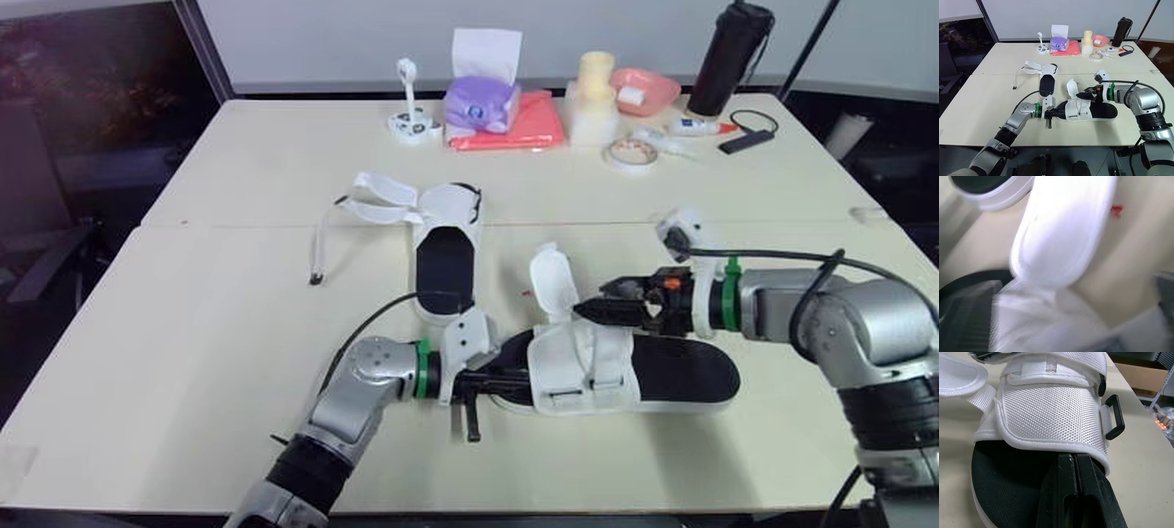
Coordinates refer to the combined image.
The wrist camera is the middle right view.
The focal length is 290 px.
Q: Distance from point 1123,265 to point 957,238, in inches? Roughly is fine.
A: 6 in
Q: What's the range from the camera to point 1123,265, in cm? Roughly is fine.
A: 18 cm
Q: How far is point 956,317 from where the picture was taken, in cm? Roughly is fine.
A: 7 cm
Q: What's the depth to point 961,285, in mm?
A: 205 mm
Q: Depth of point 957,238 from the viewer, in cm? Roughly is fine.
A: 25 cm
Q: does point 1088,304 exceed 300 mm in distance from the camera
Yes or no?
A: No
